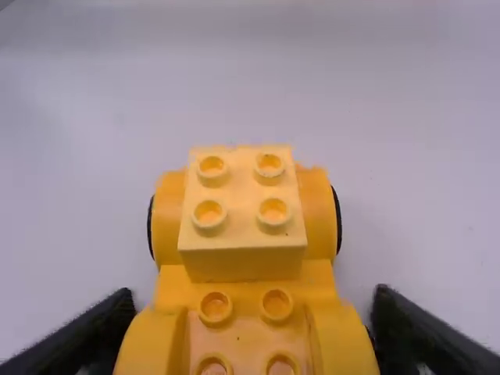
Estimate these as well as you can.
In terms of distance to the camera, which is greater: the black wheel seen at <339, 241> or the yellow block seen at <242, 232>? The black wheel.
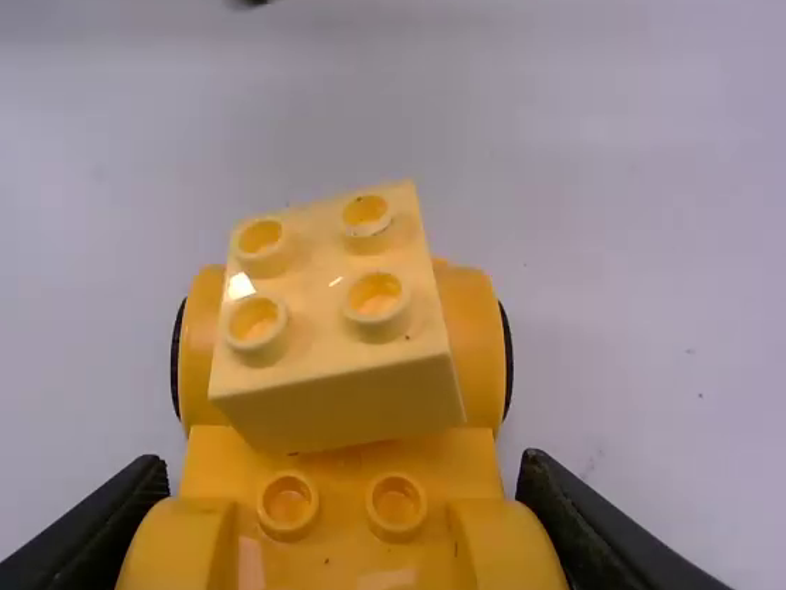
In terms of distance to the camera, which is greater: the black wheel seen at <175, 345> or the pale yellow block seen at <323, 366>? The black wheel.
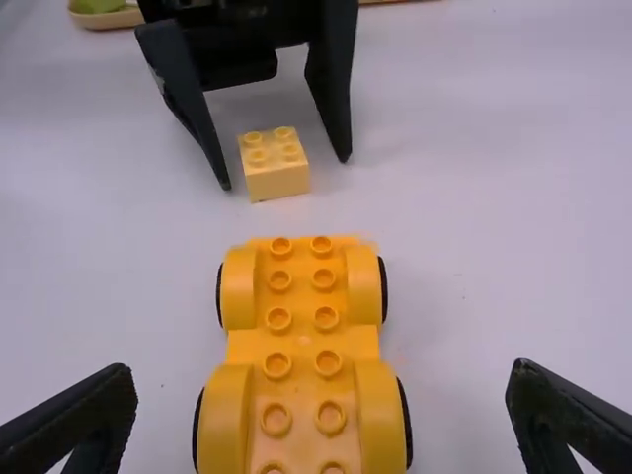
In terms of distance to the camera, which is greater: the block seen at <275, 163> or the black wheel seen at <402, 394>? The block.
